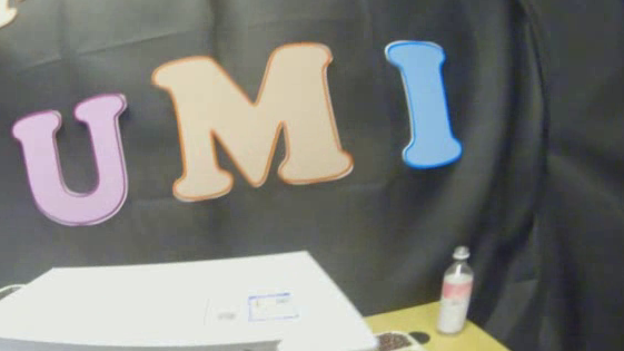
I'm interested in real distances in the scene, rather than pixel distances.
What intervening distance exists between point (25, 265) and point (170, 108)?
0.552m

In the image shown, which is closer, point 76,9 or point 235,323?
point 235,323

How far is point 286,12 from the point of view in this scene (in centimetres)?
73.0

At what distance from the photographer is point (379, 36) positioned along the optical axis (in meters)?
0.768

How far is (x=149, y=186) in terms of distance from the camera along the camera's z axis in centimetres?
67.4

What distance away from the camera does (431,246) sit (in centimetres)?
80.4

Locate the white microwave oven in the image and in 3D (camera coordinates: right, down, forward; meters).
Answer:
[171,313], at (-0.133, 0.160, 0.316)

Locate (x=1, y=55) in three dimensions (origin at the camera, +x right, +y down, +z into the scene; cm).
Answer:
(-70.5, -37.6, 58.6)

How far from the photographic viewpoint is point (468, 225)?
0.824 metres

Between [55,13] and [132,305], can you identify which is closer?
[132,305]

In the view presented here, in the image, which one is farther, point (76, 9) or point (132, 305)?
point (76, 9)

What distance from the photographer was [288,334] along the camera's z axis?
0.912 feet

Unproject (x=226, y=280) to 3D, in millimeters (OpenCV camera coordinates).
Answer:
(-102, 150, 424)

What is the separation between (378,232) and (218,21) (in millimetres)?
611

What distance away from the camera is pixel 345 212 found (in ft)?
2.480

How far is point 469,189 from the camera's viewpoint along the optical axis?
0.819m

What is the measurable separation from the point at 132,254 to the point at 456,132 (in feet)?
2.636

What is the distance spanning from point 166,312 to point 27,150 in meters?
0.609

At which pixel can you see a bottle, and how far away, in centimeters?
[455, 290], 64.8 centimeters
